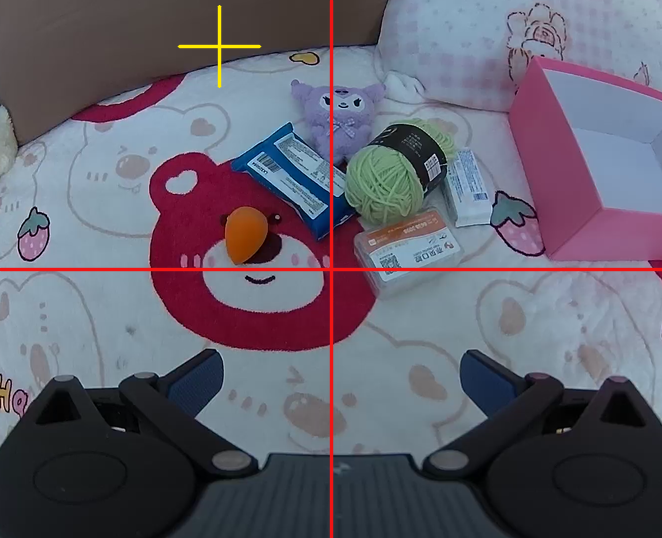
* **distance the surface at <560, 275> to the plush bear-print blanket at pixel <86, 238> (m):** 0.52
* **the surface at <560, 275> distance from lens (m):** 0.33
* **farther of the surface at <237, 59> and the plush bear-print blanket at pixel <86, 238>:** surface at <237, 59>
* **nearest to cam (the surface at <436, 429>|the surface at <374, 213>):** surface at <436, 429>
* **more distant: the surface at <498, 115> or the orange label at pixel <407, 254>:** surface at <498, 115>
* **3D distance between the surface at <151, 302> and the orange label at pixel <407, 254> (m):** 0.25
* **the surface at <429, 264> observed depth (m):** 0.32
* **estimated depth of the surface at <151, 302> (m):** 0.33
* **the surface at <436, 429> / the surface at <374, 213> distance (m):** 0.19
